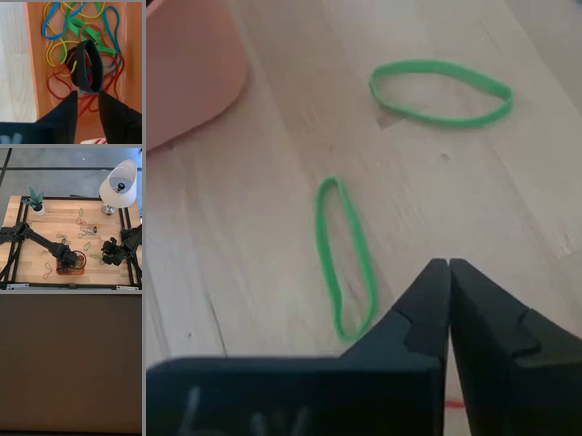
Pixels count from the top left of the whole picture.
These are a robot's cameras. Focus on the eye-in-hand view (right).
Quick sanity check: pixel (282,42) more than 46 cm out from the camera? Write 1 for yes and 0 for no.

0

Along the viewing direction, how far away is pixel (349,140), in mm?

About 210 mm.

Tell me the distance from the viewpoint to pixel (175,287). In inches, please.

Roughly 8.3 in.

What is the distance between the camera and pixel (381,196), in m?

That's 0.198 m.

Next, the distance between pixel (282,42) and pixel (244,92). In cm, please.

Best guess: 3.7 cm.

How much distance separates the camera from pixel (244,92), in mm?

It's 232 mm away.

